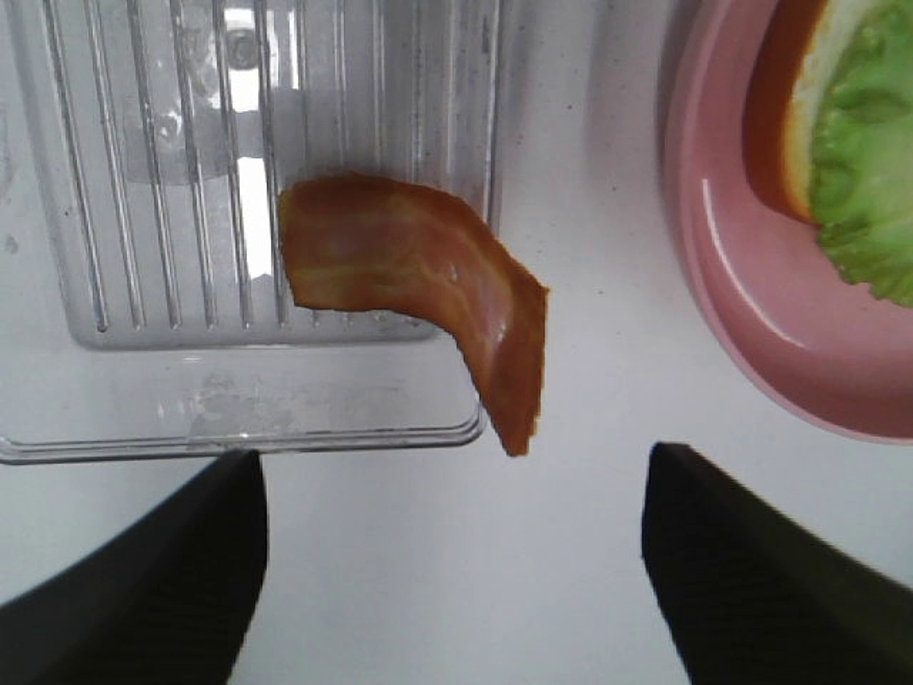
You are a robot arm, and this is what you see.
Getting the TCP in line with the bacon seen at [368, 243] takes 25 mm left and 14 mm up.
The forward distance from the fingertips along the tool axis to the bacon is 112 mm.
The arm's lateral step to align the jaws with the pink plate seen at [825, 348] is 134 mm right.
